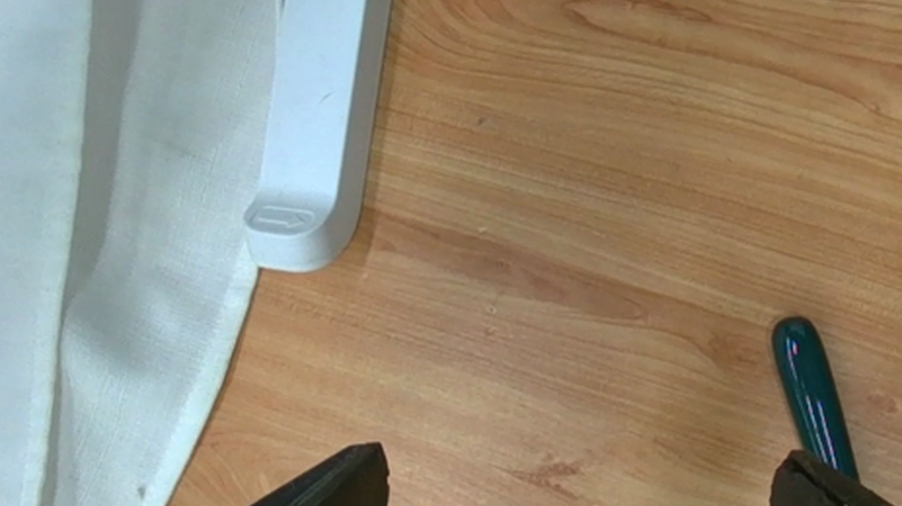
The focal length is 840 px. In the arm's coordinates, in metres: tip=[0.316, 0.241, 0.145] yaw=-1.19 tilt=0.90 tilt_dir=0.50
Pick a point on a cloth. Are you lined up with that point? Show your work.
Cloth: at (14, 55)
Spot straight below the gripper: (637, 428)
Error right in the picture ≈ -0.231 m
Error up in the picture ≈ 0.139 m
Picture right, in the arm's axes = (cos(yaw), sin(yaw)) = (cos(-1.19), sin(-1.19)) = (0.372, -0.928)
Picture up, in the arm's axes = (-sin(yaw), cos(yaw)) = (0.928, 0.372)
Move = error right * picture right + error up * picture up = -0.231 * (0.372, -0.928) + 0.139 * (0.928, 0.372) = (0.043, 0.266) m
New position = tip + move = (0.316, 0.241) + (0.043, 0.266) = (0.359, 0.507) m
Length of the move = sqrt(0.043^2 + 0.266^2) = 0.269 m
Lined up (within 0.02 m)? 0.269 >= 0.02, so no
